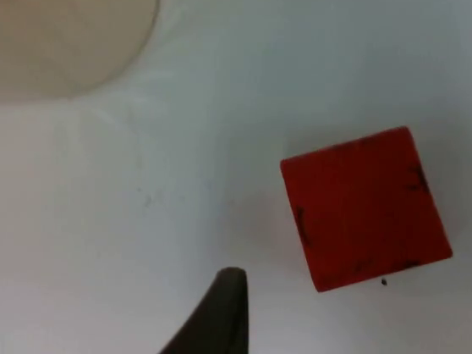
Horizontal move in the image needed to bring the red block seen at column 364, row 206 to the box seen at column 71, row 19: left.
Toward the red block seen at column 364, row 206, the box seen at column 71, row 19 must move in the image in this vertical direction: down.
